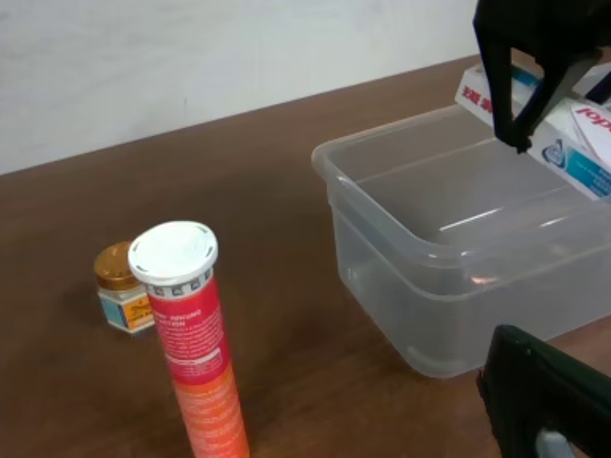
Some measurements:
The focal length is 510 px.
To slip past the white cap seen at (x=174, y=250) without contact, should the gripper travel along the left or right part of the frame? right
Would turning the camera left swing it away from or toward the container seen at (x=480, y=247)? away from
